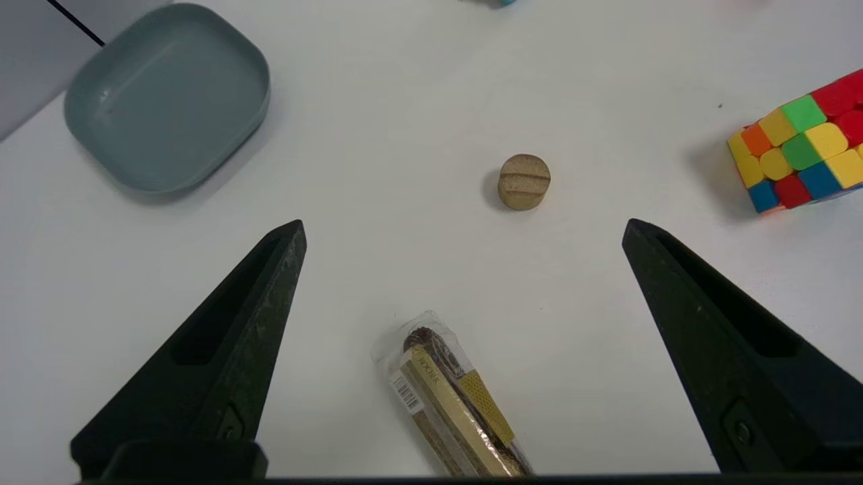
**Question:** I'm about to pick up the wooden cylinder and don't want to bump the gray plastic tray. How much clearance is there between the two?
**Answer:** 16.9 cm

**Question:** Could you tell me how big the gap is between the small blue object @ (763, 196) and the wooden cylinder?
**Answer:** 13.0 cm

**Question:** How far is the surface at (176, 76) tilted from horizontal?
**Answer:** 4 degrees

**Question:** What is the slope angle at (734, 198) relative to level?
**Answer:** 0 degrees

